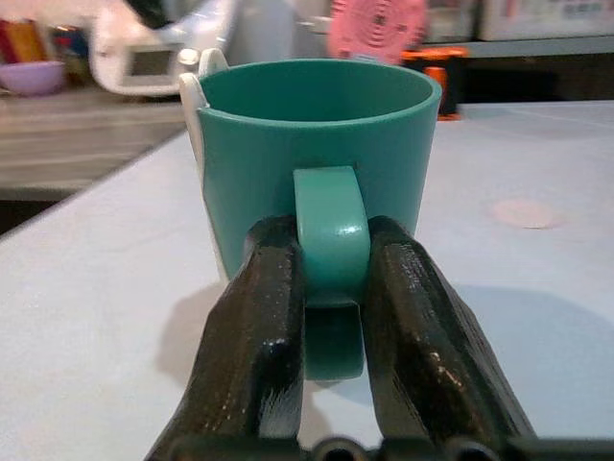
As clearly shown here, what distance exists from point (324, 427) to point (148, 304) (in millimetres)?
119

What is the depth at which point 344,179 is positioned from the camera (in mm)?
90

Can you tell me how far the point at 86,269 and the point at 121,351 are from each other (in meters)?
0.088

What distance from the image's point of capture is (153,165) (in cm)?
42.2

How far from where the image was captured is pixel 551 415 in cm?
14.0

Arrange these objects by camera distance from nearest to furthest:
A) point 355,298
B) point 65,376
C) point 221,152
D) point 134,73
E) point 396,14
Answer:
1. point 355,298
2. point 221,152
3. point 65,376
4. point 396,14
5. point 134,73

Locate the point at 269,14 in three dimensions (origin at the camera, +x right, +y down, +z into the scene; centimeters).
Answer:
(-8.3, -49.4, 91.9)

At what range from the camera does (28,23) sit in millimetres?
953

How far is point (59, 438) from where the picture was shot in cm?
14.3

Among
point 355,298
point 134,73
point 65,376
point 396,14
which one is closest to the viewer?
point 355,298

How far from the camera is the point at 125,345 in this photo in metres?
0.183

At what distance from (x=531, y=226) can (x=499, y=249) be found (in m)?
0.042

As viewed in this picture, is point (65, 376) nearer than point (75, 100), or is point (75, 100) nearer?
point (65, 376)

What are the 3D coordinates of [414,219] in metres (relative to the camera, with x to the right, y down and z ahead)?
(0.039, -0.002, 0.137)

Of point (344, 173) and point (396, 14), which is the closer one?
point (344, 173)

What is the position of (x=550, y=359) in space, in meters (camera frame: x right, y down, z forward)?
(0.103, 0.056, 0.162)

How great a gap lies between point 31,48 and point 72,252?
991 mm

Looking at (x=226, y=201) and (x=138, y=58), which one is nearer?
(x=226, y=201)

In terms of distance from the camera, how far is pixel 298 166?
95mm

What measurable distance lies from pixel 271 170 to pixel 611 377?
15.9 cm

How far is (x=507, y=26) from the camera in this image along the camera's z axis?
54.6cm

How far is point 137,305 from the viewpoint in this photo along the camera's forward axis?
0.209 meters

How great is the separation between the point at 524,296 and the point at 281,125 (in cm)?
17.0
